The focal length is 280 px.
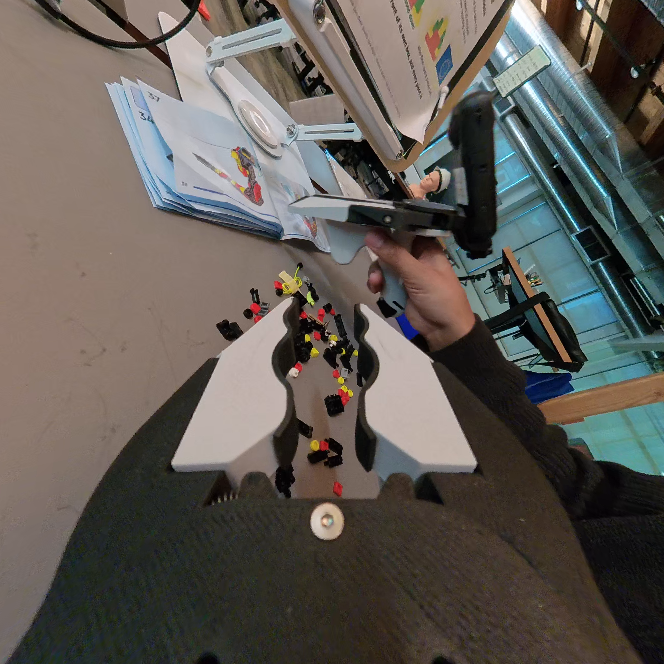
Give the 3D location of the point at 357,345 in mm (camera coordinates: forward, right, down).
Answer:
(364, 33, 17)

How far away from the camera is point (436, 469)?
2.48 inches

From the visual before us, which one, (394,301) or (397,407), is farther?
(394,301)

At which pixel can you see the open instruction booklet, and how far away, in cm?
[215,172], 23.2 cm

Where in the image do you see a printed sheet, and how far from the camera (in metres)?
(413, 46), 0.284 metres

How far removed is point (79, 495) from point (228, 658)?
112mm

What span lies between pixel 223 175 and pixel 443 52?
0.30 meters

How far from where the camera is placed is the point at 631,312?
4.81 metres

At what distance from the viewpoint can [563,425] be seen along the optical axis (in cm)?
494.8

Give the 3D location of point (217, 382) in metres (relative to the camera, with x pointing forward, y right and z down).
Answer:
(0.085, -0.035, 0.015)

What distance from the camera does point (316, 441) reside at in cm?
22.3

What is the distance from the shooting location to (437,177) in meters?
2.35

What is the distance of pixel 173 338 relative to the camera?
0.542 ft

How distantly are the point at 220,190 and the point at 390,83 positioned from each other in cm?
22.3

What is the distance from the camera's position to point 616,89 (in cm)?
373.8

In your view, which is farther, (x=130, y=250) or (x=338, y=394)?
(x=338, y=394)

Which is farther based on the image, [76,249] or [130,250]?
[130,250]

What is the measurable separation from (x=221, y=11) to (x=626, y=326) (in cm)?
729.2

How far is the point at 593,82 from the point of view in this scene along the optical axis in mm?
3792
